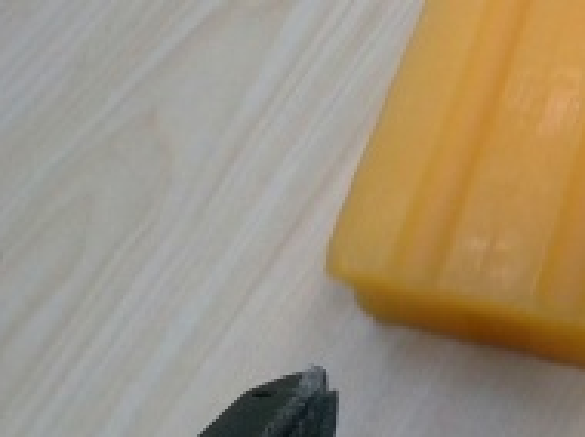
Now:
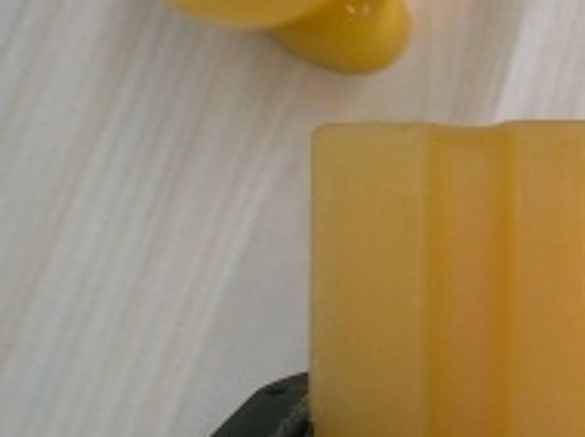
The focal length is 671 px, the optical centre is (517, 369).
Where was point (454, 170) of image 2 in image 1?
out of view
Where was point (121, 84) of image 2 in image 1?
out of view
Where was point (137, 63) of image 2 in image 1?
out of view
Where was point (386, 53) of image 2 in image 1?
out of view
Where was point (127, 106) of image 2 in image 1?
out of view
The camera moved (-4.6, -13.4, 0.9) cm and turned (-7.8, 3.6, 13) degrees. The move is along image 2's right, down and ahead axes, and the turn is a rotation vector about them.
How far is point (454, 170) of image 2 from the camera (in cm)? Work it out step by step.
Match in image 1: out of view, so can't triangulate
Depth by eye ~ 7.4 cm
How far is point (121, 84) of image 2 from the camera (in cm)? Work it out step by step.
Match in image 1: out of view, so can't triangulate
Depth by eye ~ 19.0 cm
